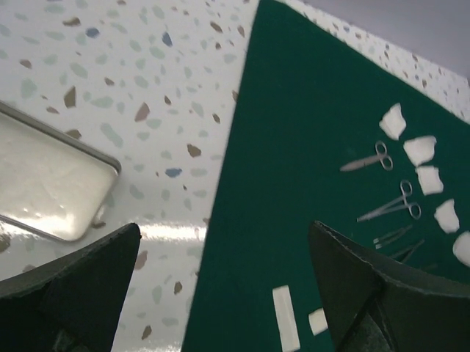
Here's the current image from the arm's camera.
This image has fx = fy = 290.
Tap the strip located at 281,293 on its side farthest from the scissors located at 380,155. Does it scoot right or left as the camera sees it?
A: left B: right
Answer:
B
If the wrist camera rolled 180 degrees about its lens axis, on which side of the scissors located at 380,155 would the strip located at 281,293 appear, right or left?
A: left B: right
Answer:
B
